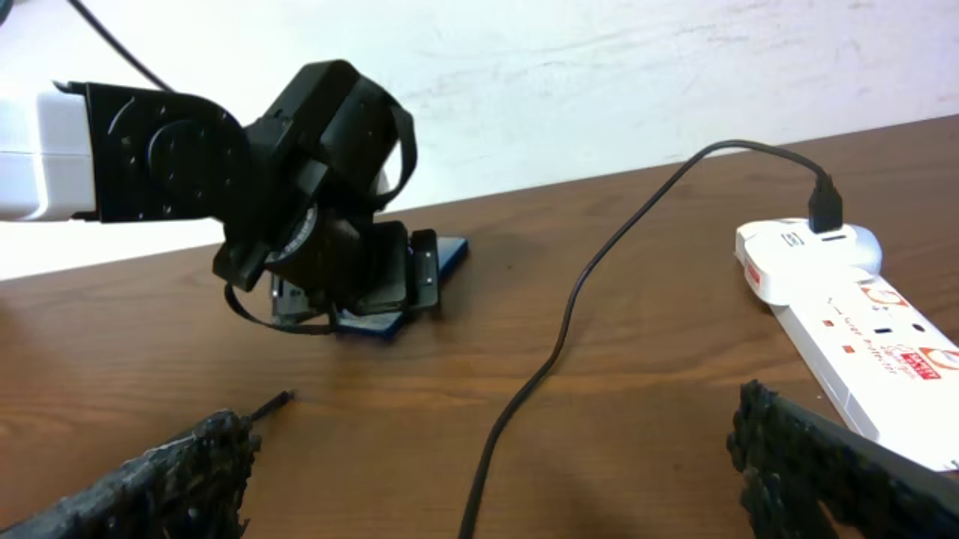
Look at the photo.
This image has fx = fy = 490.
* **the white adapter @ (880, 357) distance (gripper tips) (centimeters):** 25.6
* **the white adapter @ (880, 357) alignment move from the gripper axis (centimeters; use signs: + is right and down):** [20.6, 7.3]
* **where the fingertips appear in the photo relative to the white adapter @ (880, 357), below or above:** below
